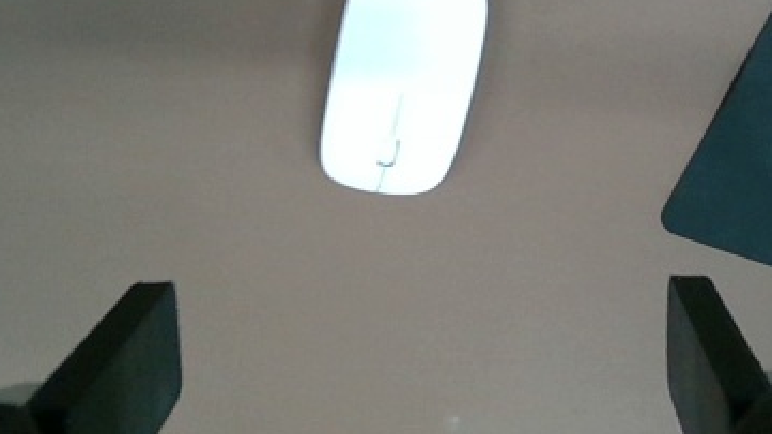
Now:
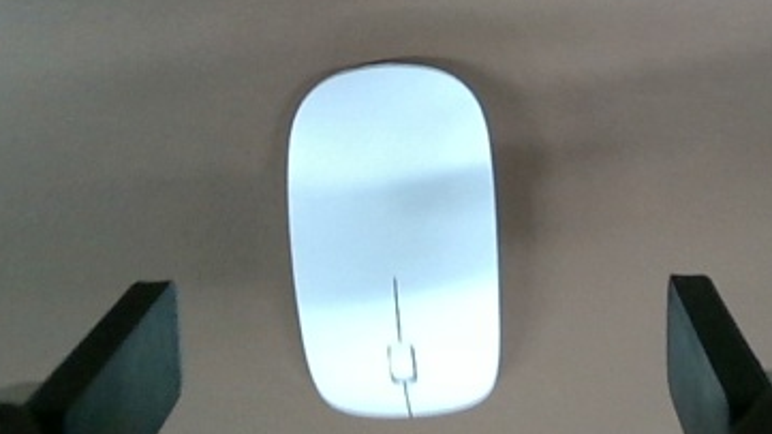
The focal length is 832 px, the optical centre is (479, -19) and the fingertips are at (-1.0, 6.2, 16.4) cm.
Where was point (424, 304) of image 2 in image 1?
[414, 112]
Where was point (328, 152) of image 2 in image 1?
out of view
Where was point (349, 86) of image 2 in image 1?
out of view
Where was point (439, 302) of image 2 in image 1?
[425, 113]
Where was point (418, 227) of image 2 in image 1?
[426, 60]
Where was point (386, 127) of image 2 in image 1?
out of view
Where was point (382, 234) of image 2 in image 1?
[402, 56]
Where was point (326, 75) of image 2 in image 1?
out of view
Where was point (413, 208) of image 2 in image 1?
[427, 46]
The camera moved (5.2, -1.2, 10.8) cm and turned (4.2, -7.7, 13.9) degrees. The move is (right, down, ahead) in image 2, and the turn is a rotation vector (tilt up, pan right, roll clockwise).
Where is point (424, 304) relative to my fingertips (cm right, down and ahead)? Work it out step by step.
Match in image 1: (414, 112)
Lens distortion: small
Corrected for the turn = (414, 112) rotated by (-4.2, 7.7, -13.9) degrees = (566, 173)
Parallax in x = 566 − 424 = 142 px
Pixels from centre = 566 − 479 = 87 px
Depth = (focal length × move right − pixels from centre × move ahead) / parallax = (832 × 5.2 − 87 × 10.8) / 142 = (4326.4 − 939.6) / 142 = 3386.8 / 142 = 23.9 cm
Right of the camera = (x − centre x) × depth / focal length = (424 − 479) × 23.9 / 832 = -1.6 cm
Down from the camera = (y − centre y) × depth / focal length = (304 − (-19)) × 23.9 / 832 = 9.3 cm
From the fingertips = (right, down, depth) − fingertips = (-1.6, 9.3, 23.9) − (-1.0, 6.2, 16.4) = (-0.6, 3.1, 7.5) cm
Between the fingers? no
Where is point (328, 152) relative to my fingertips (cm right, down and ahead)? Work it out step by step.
Match in image 1: out of view, so can't triangulate
Estimated depth ≈ 23.0 cm
Right of the camera = (x − centre x) × depth / focal length = (328 − 479) × 23.0 / 832 = -4.2 cm
Down from the camera = (y − centre y) × depth / focal length = (152 − (-19)) × 23.0 / 832 = 4.7 cm
From the fingertips = (right, down, depth) − fingertips = (-4.2, 4.7, 23.0) − (-1.0, 6.2, 16.4) = (-3.2, -1.5, 6.6) cm
Between the fingers? no
